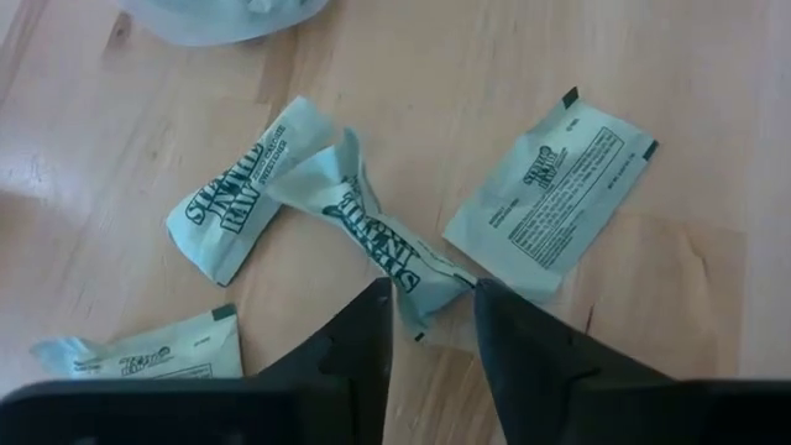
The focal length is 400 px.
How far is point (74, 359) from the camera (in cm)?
11.5
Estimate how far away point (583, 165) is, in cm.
11.4
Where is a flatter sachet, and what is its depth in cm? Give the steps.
Location: (525, 226)
Opposite edges: (491, 271), (607, 115)
Apparent size = √((607 - 491)² + (271 - 115)²) = 194 px
True size ≈ 5.7 cm
Distance from the camera = focal length × true size / apparent size = 400 × 5.7 / 194 = 11.8 cm
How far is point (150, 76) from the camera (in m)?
0.142
